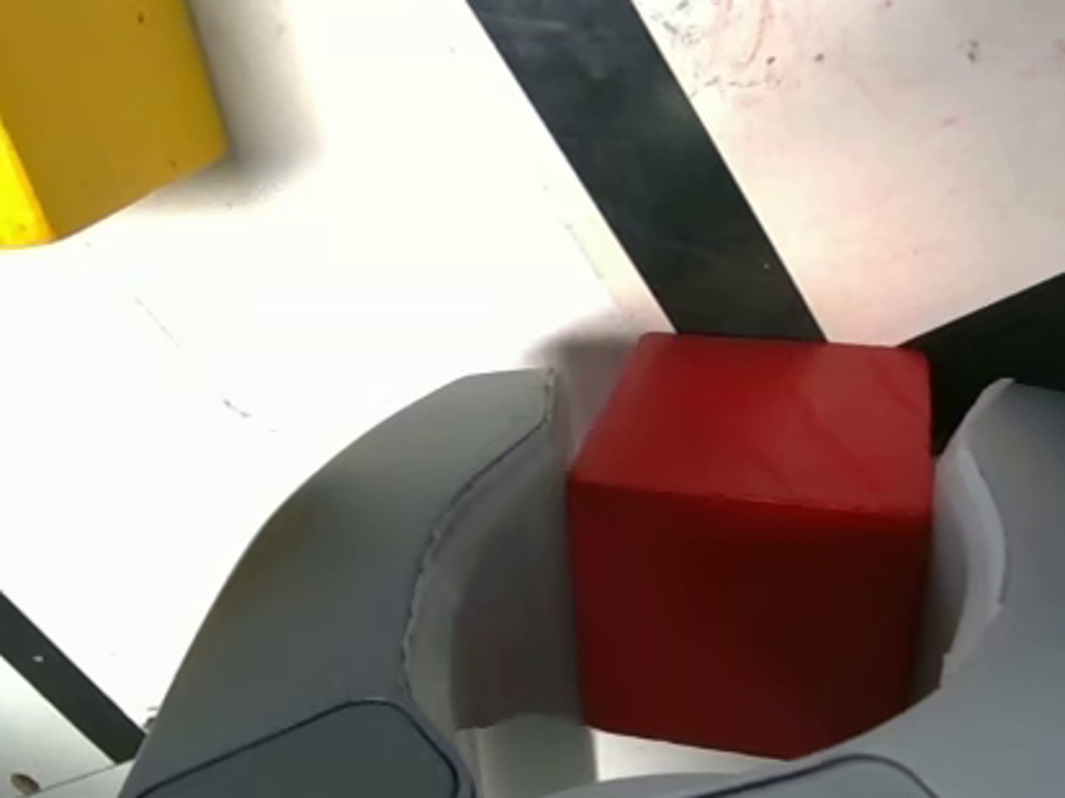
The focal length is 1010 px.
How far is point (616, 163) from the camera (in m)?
0.132
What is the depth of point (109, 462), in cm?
19.1
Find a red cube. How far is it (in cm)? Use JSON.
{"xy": [749, 477], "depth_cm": 11.0}
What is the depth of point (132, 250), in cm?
16.2
